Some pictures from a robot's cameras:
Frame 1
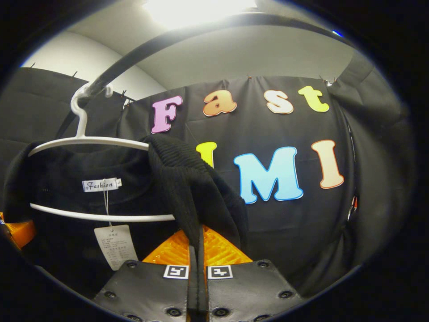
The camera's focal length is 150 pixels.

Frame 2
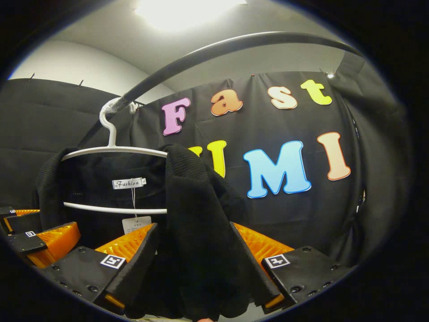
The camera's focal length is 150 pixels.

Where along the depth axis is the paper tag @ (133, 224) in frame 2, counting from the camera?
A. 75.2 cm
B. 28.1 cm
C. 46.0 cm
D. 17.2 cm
D
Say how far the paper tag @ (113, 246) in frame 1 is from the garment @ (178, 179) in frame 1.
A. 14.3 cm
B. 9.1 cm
A
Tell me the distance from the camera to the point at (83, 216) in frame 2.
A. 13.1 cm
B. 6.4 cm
A
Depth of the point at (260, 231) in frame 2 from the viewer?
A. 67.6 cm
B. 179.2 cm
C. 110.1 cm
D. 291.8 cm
A
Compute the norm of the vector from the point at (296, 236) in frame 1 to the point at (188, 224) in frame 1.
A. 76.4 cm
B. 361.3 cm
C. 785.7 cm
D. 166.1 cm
A
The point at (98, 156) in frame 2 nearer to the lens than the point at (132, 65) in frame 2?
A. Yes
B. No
A
